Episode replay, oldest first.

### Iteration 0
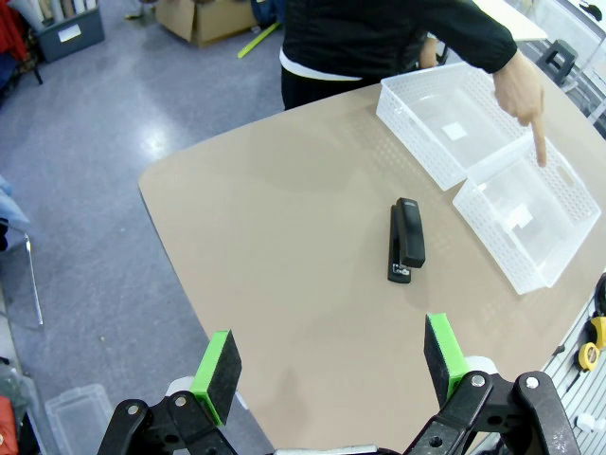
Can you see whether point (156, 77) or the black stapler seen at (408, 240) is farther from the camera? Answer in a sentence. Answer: When point (156, 77) and the black stapler seen at (408, 240) are compared by camera distance, the farther is point (156, 77).

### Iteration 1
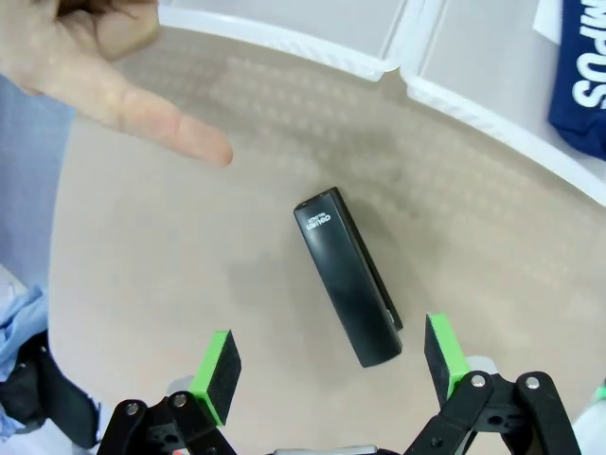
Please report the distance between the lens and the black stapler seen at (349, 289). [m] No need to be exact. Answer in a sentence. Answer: The image puts the black stapler seen at (349, 289) at a depth of 0.21 m.
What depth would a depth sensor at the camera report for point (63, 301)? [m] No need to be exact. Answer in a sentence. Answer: The z-distance from the camera to point (63, 301) is 0.32 m.
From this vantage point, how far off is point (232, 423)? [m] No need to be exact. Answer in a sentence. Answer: From where the picture was taken, point (232, 423) is about 0.31 m away.
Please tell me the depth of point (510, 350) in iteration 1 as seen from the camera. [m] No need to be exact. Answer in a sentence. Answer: The camera is separated from point (510, 350) in iteration 1 by 0.24 m.
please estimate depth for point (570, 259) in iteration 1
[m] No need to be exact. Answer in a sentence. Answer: The camera is separated from point (570, 259) in iteration 1 by 0.22 m.
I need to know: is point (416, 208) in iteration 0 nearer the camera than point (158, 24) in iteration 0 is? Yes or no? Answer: yes
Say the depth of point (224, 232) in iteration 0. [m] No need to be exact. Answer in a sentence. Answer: In camera coordinates, point (224, 232) in iteration 0 has a depth of 0.46 m.
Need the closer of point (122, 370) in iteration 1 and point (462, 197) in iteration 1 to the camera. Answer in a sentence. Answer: In the comparison between point (122, 370) in iteration 1 and point (462, 197) in iteration 1, the closer to the camera is point (462, 197) in iteration 1.
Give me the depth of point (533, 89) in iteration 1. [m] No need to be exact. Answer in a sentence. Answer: The scene depth at point (533, 89) in iteration 1 is 0.20 m.
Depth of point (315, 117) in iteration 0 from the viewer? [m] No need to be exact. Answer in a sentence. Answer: Along the camera's viewing axis, point (315, 117) in iteration 0 is 0.57 m out.
